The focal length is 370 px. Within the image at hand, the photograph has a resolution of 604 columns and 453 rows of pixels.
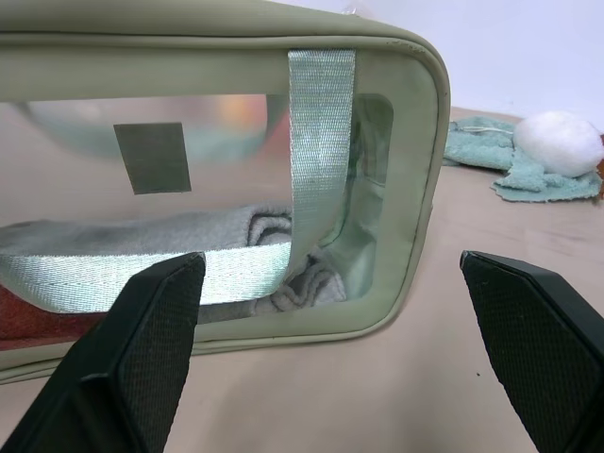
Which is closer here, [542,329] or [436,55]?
[542,329]

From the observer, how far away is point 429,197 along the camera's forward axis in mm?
173

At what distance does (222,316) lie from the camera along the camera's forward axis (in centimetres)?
18.8

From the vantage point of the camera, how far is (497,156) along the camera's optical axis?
361mm

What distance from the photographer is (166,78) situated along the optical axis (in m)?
0.123

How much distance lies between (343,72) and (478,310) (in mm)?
91

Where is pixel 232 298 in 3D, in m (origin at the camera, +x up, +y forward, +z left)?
(-0.034, 0.174, 0.030)

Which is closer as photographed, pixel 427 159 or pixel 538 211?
pixel 427 159

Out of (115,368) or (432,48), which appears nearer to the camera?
(115,368)

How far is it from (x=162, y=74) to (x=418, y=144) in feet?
0.343

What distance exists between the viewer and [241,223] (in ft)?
0.617

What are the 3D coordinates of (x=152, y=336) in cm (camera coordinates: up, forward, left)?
(-2.0, 6.7, 2.6)

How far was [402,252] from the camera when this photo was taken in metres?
0.189

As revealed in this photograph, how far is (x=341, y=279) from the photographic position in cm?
20.9

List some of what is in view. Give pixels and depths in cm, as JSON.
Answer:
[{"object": "pale webbing strap", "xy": [320, 142], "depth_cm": 14.4}]

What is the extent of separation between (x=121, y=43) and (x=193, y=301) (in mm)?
82

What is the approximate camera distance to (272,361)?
182mm

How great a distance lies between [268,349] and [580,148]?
34.6 centimetres
